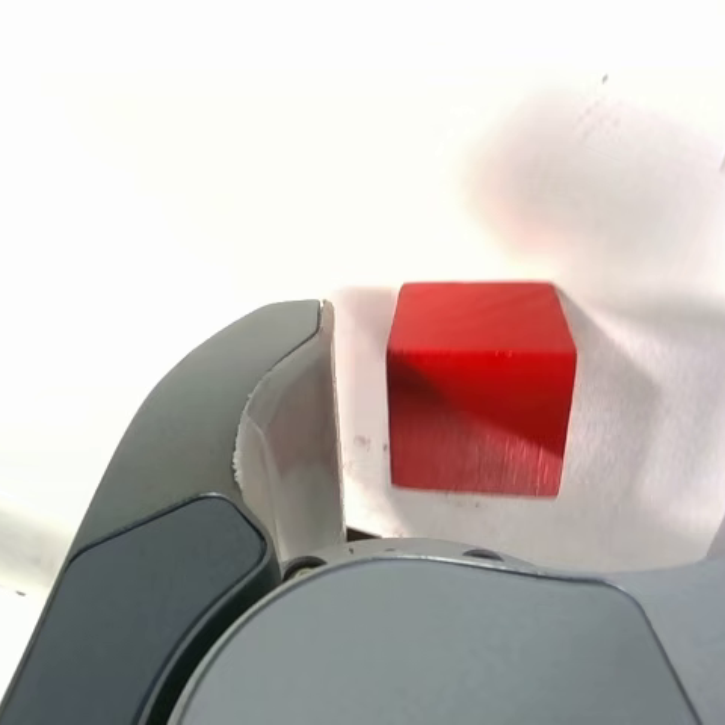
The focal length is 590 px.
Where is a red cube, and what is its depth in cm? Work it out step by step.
Pixel: (481, 385)
Edge pixels: (387, 390), (573, 390)
Size in the image = 573 − 387 = 186 px
Real size ≈ 3.6 cm
Distance from the camera = focal length × real size ÷ size in the image = 590 × 3.6 ÷ 186 = 11.4 cm
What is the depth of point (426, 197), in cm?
15.0
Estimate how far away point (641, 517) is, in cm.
18.6
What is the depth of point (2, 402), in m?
0.22
